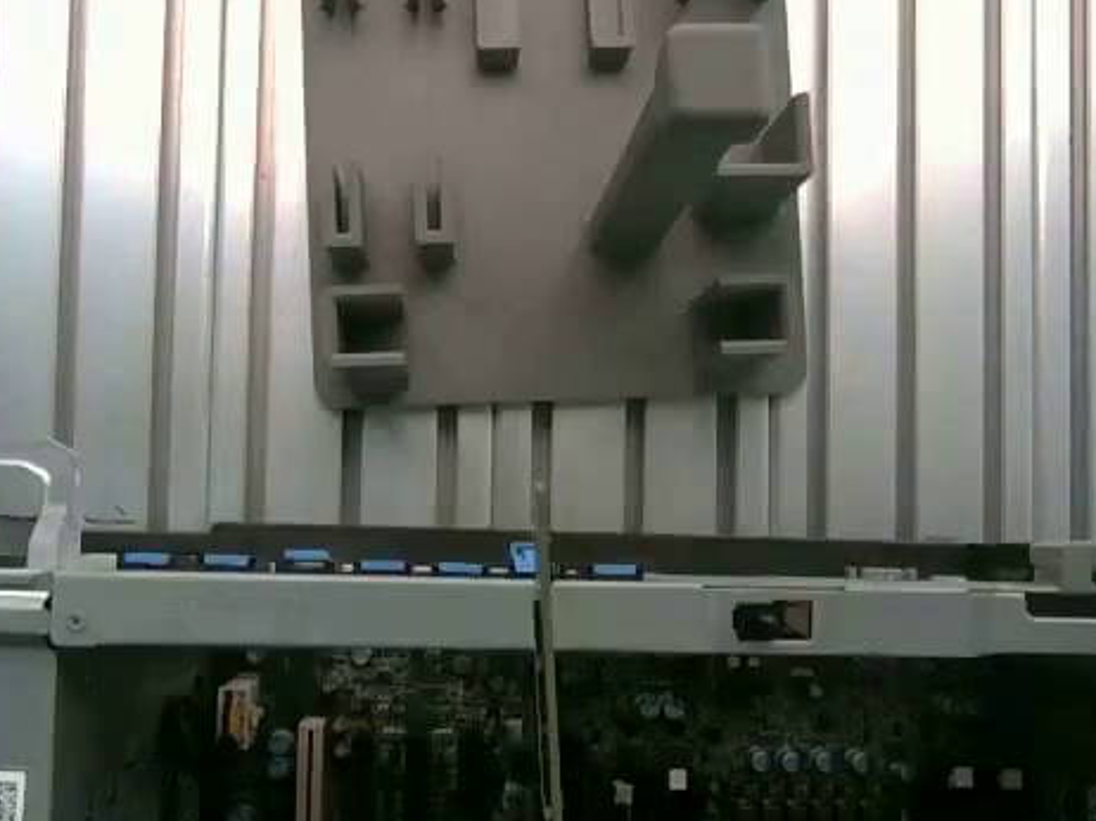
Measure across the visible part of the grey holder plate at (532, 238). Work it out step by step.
Real size ~ 20.0 cm
Edge pixels: (310, 172), (808, 161)
Size in the image = sqrt((808 - 310)**2 + (172 - 161)**2) = 498 px
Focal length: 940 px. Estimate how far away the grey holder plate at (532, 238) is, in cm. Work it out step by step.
Distance = focal length * real size / size in the image = 940 * 20.0 / 498 = 37.8 cm
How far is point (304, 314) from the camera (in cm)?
39.4
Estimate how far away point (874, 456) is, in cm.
40.5
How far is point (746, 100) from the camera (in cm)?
25.8
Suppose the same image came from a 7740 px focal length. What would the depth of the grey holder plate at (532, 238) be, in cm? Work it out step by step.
Distance = focal length * real size / size in the image = 7740 * 20.0 / 498 = 310.8 cm
